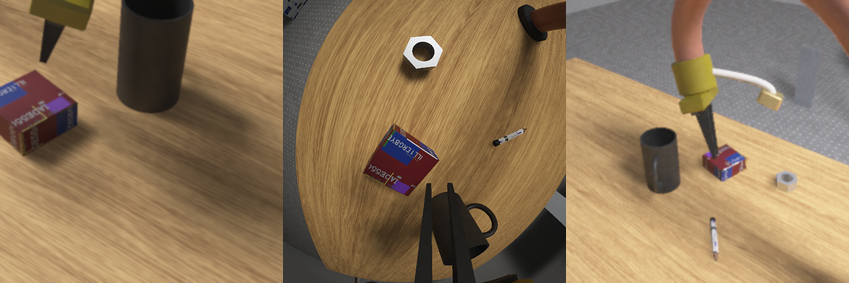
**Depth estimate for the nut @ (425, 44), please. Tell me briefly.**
Roughly 12.3 cm.

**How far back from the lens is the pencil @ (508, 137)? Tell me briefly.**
Approximately 19.1 cm.

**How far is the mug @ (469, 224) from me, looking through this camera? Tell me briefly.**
Estimated at 14.5 cm.

